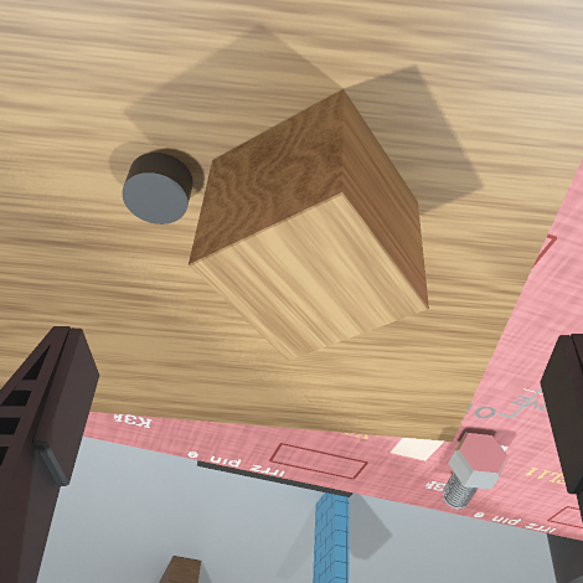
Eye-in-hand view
[request] How far is it, along the gripper's heading, from the fingertips to the cube? [mm] Use a full sentence.
[reply] The axial distance from the jaws to the cube is 69 mm.
[request] Which of the cap and the bolt is closer to the fingertips? Use a full sentence.
[reply] Comparing the bolt with the cap, the fingertips are nearer to the cap.
[request] Hey, is the point at (115,89) within 60 mm of your fingertips right now? Reply YES or NO.
[reply] NO.
